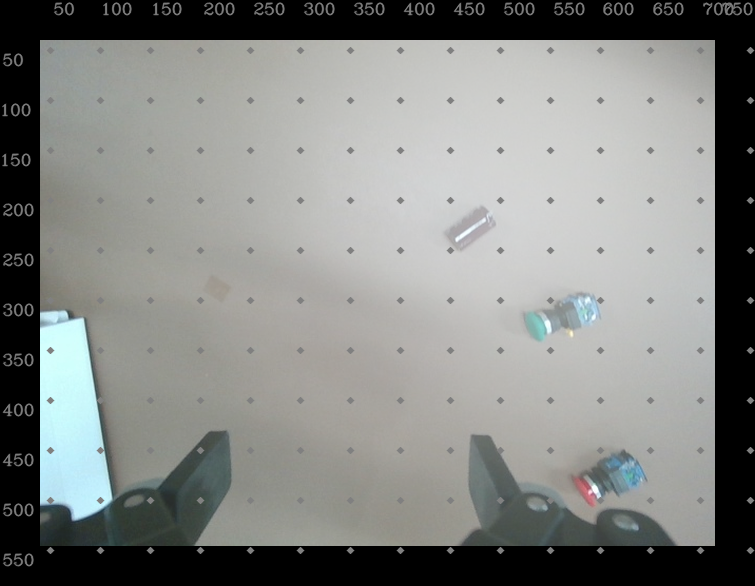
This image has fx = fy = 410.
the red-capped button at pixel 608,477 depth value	50.5 centimeters
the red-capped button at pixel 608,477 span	8.1 centimeters
